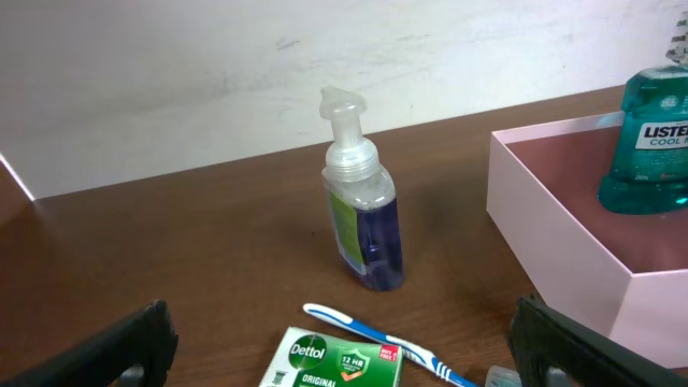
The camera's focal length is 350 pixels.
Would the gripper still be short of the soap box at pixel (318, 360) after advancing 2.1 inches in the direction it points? Yes
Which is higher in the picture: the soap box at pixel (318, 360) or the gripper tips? The gripper tips
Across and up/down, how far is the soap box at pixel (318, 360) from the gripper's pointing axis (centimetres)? left by 1.7 / down by 13.2
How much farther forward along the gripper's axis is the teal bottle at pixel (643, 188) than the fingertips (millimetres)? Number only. 222
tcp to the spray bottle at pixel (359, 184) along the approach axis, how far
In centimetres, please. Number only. 16.6
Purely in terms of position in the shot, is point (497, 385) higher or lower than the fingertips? Lower
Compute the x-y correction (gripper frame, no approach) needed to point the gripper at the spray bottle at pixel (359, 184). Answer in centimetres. right by 1.1 / down by 3.5
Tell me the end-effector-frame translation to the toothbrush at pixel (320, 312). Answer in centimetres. left by 2.0 / down by 14.8 / forward by 15.1
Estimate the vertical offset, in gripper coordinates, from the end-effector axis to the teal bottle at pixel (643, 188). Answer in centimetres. down by 6.5
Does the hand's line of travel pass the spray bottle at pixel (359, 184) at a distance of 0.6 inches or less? No
